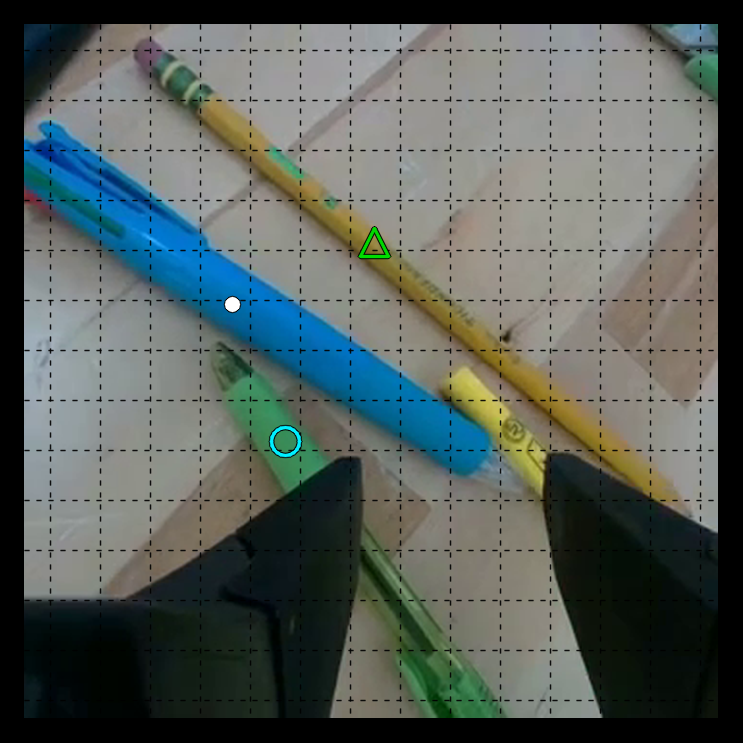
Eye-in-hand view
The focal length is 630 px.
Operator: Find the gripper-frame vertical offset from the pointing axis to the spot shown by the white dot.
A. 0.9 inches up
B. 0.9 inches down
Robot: A.
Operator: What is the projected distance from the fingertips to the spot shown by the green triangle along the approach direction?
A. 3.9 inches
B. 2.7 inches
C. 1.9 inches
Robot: B.
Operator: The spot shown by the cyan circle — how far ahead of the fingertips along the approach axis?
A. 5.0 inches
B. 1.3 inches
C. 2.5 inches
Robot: B.
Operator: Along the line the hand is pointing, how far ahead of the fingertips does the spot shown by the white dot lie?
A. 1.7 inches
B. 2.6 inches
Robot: A.
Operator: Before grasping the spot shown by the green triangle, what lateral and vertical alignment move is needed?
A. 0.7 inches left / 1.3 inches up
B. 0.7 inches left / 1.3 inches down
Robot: A.
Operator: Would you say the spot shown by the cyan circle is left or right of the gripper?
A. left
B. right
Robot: A.
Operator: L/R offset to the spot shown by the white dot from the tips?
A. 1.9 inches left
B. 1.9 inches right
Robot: A.
